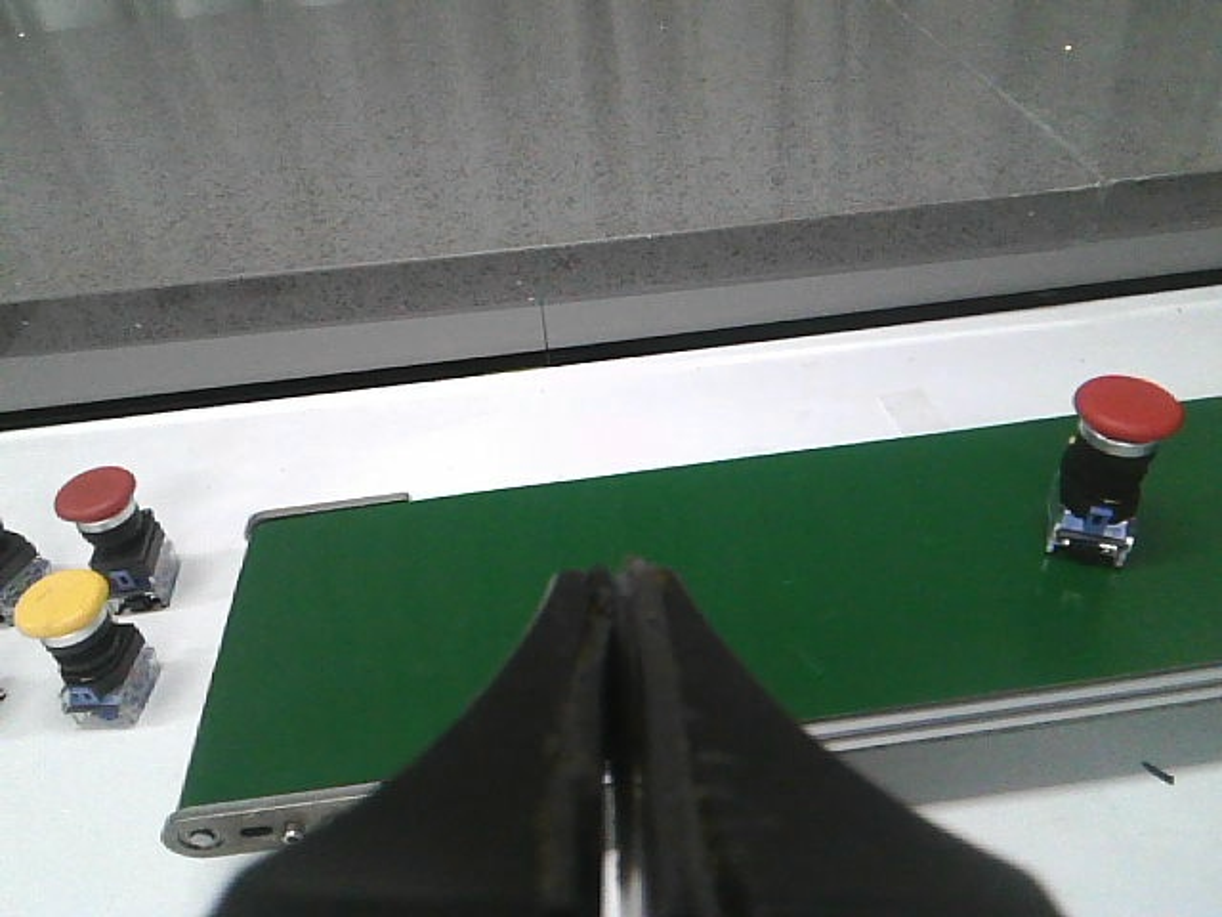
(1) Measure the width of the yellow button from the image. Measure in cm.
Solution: 4 cm
